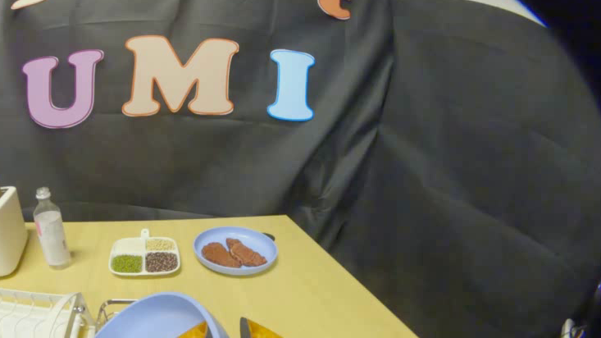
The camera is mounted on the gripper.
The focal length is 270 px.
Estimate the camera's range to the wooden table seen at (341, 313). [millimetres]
About 465 mm.
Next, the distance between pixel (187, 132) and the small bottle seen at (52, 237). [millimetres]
Around 565 mm.
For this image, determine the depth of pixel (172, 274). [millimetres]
About 475 mm.
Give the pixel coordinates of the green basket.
I can't find the green basket in this picture.
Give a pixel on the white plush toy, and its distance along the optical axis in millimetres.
I can't see the white plush toy here.
